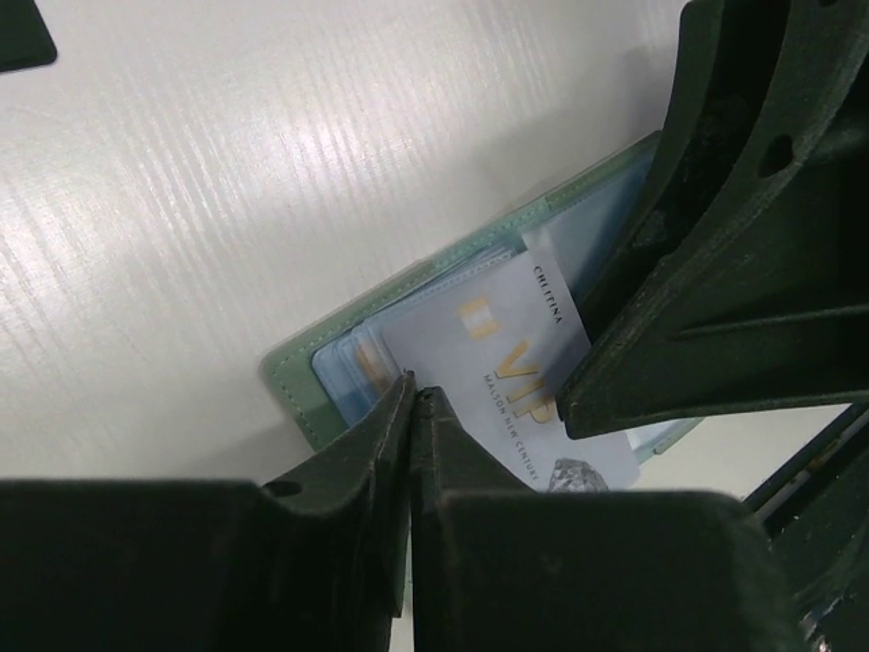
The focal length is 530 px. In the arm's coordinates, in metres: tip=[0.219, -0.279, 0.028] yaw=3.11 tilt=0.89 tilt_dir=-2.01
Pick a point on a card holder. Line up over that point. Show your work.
Card holder: pixel (577, 218)
Where the gripper would land: (415, 399)
Gap right in the picture ≈ 0.064 m
Gap up in the picture ≈ 0.055 m
Picture right, in the arm's axes = (cos(yaw), sin(yaw)) = (cos(3.11), sin(3.11)) = (-1.000, 0.032)
Picture up, in the arm's axes = (-sin(yaw), cos(yaw)) = (-0.032, -1.000)
Move = gap right * picture right + gap up * picture up = 0.064 * (-1.000, 0.032) + 0.055 * (-0.032, -1.000) = (-0.066, -0.053) m
New position = tip + move = (0.219, -0.279) + (-0.066, -0.053) = (0.153, -0.332) m
Distance to move = sqrt((-0.066)^2 + (-0.053)^2) = 0.085 m
Lined up before the move (within 0.02 m)? 0.085 >= 0.02, so no
